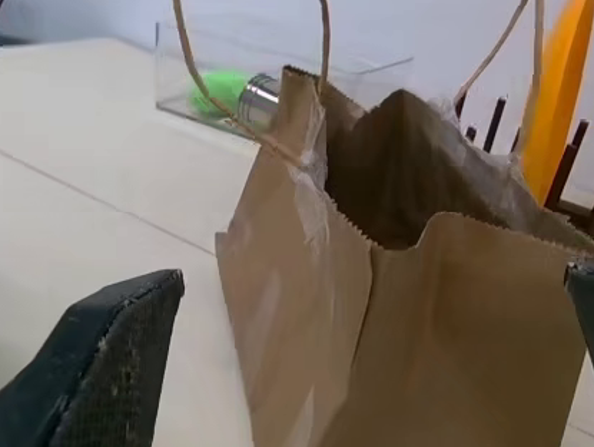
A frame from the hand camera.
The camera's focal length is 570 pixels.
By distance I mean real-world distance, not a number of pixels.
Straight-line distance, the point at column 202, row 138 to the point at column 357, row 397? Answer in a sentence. The point at column 202, row 138 and the point at column 357, row 397 are 44.5 cm apart.
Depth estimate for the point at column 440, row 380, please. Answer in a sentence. The camera sees the point at column 440, row 380 at a depth of 19.6 cm.
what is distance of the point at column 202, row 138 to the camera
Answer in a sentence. The range from the camera to the point at column 202, row 138 is 59.1 cm.
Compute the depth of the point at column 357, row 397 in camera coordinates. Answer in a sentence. The camera is separated from the point at column 357, row 397 by 18.7 cm.
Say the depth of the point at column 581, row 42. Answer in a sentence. The estimated depth of the point at column 581, row 42 from the camera is 41.2 cm.
